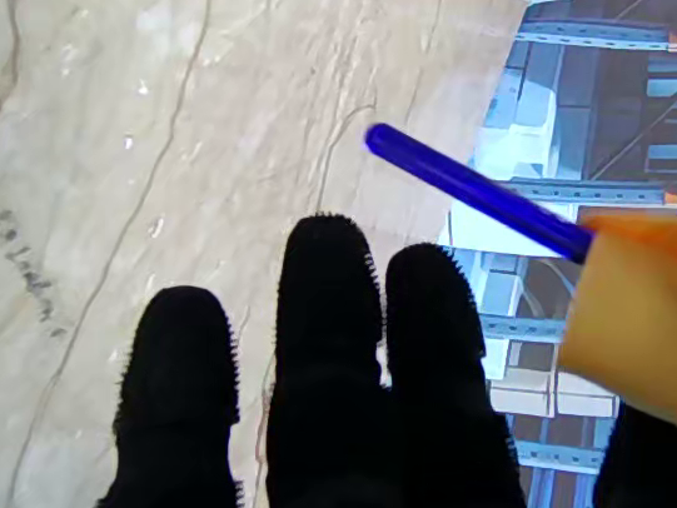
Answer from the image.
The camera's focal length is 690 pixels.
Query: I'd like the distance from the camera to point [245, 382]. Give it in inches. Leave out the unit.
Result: 12.8
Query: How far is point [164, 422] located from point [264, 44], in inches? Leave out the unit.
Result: 8.0
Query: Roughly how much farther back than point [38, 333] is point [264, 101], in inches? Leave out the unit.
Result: 3.3
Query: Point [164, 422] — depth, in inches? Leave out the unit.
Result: 4.4
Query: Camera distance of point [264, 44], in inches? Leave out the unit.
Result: 11.1
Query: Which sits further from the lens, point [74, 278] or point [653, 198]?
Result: point [653, 198]
